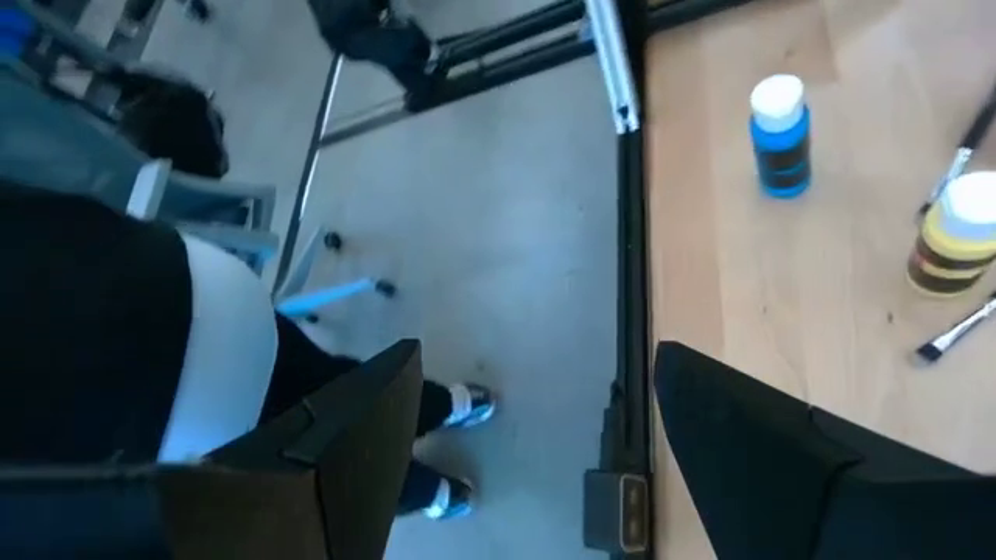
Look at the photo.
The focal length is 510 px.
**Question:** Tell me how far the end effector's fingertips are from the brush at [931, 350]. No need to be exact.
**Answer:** About 305 mm.

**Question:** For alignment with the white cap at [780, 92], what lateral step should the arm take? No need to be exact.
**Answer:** Right by 156 mm.

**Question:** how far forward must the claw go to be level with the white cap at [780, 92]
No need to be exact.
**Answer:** About 218 mm.

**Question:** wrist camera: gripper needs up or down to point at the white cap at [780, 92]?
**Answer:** Up.

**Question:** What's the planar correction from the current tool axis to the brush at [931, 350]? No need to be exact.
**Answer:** Right by 243 mm; down by 88 mm.

